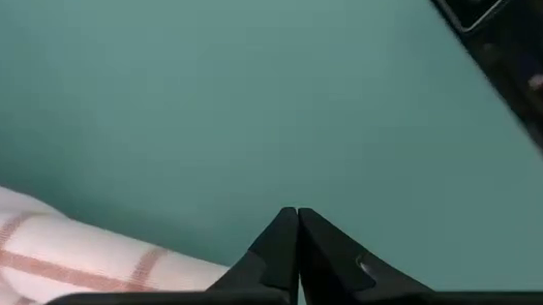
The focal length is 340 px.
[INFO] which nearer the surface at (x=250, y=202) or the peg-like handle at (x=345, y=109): not found
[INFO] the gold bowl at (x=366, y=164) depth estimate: not in the image
[INFO] the towel at (x=25, y=262) depth: 14 cm
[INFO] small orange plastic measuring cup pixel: not in view
[INFO] camera-to-surface at (x=461, y=185) distance: 19 cm
